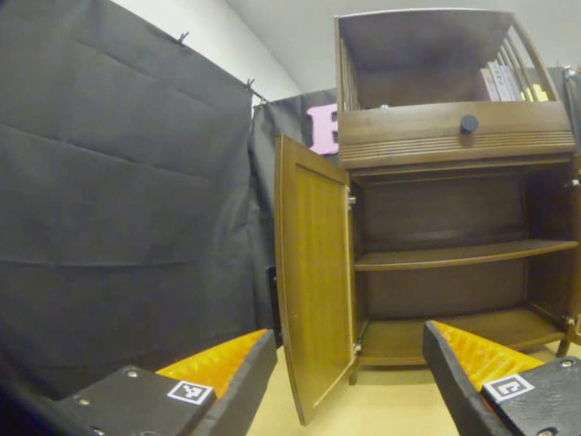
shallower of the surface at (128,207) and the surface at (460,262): The surface at (460,262).
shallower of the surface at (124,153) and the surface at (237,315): The surface at (124,153).
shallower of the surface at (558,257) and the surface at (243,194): The surface at (558,257).
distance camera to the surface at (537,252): 0.440 m.
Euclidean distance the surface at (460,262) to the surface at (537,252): 0.198 m.
